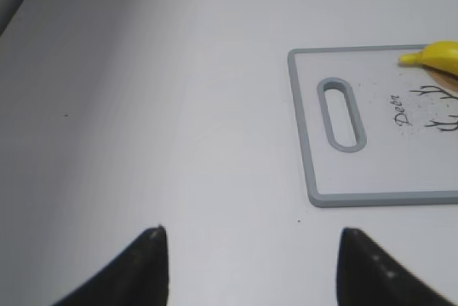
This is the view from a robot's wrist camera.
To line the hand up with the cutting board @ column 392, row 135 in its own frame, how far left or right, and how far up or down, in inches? In the gripper's frame, pointing the fingers straight at the cutting board @ column 392, row 135 calls for a shift of 6.0 in to the right and 2.7 in down.
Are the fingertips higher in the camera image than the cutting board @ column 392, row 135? No.
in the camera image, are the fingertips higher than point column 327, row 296 Yes.
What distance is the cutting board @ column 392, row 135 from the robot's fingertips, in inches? The Euclidean distance from the gripper fingertips to the cutting board @ column 392, row 135 is 14.1 in.
